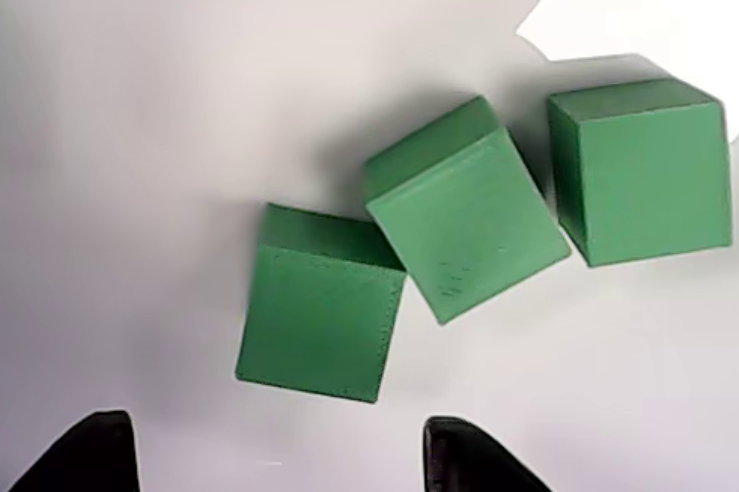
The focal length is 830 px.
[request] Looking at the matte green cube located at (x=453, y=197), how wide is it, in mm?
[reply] 21 millimetres
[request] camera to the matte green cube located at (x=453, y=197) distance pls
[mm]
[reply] 109 millimetres
